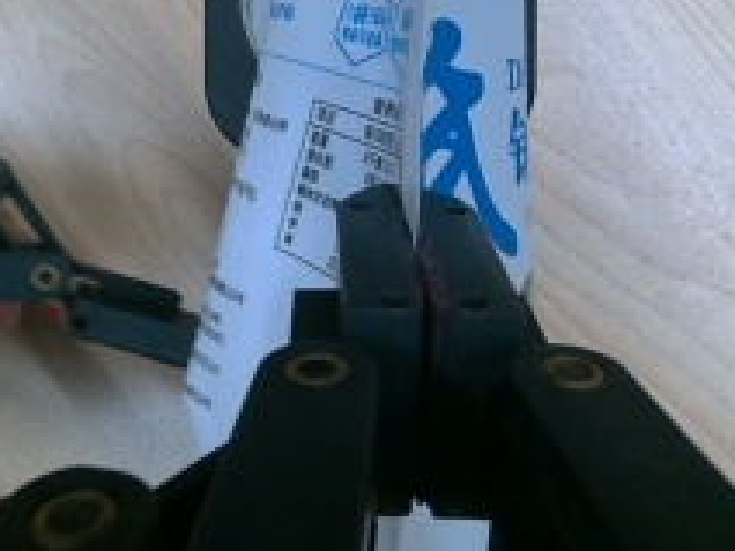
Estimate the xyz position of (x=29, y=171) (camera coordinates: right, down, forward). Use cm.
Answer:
(-11.2, -3.4, 24.3)

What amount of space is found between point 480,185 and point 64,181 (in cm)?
16.9

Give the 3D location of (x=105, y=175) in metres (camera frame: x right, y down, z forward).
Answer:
(-0.087, -0.033, 0.244)

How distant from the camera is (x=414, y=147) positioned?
0.366 feet

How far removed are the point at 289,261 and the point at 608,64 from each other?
0.159 meters

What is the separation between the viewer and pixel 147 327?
0.531 ft

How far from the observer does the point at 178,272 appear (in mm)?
247

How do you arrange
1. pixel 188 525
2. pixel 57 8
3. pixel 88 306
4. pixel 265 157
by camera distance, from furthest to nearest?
pixel 57 8 → pixel 88 306 → pixel 265 157 → pixel 188 525

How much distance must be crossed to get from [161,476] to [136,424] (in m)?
0.019

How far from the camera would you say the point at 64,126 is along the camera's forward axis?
9.54 inches

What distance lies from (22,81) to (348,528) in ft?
0.762

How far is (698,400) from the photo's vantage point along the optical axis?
25.5 cm

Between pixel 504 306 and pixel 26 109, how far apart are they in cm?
21.3

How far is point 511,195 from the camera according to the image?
5.11 inches

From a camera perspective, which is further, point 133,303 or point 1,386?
point 1,386

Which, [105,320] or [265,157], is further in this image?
[105,320]

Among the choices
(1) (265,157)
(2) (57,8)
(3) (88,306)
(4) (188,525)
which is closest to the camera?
(4) (188,525)

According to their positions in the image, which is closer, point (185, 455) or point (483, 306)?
point (483, 306)

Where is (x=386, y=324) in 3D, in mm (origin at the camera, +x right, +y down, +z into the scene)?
(2, 5, 80)

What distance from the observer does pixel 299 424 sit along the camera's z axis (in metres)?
0.066

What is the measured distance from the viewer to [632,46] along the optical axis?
0.245 meters

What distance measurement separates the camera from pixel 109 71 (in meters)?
0.241
